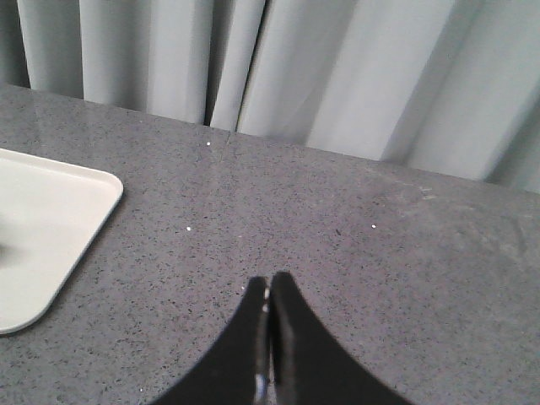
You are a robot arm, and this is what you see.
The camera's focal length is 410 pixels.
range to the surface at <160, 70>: 24.6 inches.
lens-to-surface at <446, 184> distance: 25.6 inches.
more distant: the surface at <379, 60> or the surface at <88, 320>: The surface at <379, 60>.
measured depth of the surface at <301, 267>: 18.0 inches.
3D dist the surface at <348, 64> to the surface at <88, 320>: 18.7 inches.
